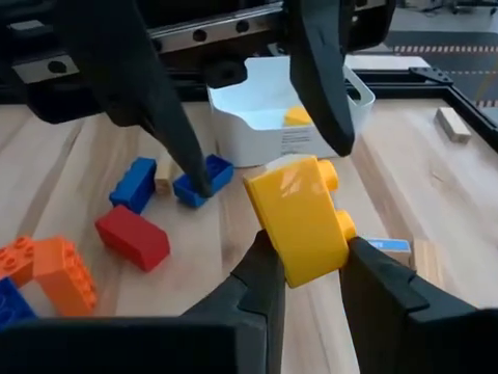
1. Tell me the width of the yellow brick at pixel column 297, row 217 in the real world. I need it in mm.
19 mm
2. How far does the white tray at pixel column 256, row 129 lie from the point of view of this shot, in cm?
37.9 cm
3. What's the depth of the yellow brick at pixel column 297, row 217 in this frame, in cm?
8.9 cm
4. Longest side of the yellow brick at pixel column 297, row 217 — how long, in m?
0.034 m
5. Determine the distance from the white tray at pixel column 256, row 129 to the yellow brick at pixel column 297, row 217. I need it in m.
0.302 m
